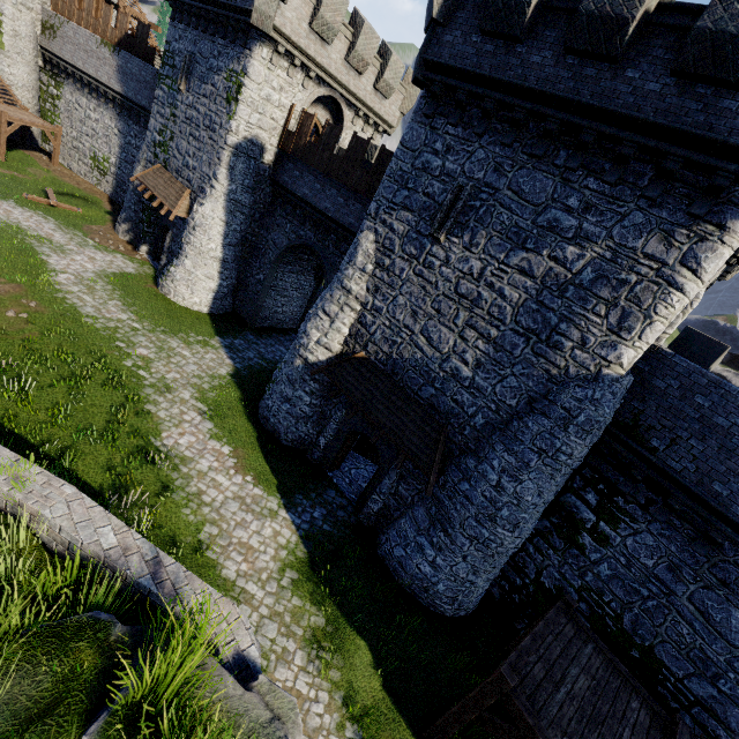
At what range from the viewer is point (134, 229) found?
82.7ft

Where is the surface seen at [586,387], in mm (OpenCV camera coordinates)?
(5617, 464, 9586)

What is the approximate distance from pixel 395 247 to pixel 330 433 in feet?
25.0

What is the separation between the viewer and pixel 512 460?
10.4m

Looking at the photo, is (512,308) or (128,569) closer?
(128,569)

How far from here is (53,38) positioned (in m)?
28.2

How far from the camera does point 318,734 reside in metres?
8.15

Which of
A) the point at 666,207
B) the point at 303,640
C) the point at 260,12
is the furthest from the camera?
the point at 260,12

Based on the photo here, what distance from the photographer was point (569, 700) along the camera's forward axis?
7.92 m

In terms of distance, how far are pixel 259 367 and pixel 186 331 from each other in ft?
13.8

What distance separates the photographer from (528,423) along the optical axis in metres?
10.4

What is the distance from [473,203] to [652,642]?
13.3 m

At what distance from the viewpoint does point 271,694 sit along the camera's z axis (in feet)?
13.7

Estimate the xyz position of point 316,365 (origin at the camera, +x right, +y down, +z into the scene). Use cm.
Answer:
(-212, -16, 1490)

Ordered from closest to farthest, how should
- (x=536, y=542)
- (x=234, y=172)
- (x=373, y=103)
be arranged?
(x=536, y=542) < (x=234, y=172) < (x=373, y=103)

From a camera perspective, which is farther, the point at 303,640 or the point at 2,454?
the point at 303,640

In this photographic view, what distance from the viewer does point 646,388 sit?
396 inches

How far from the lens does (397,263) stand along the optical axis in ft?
42.4

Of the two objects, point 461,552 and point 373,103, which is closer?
point 461,552

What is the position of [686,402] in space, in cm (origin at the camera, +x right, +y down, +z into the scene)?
(812, 84, 946)

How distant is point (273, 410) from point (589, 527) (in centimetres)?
1219

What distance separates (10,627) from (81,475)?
26.9 ft

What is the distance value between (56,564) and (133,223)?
26705 mm
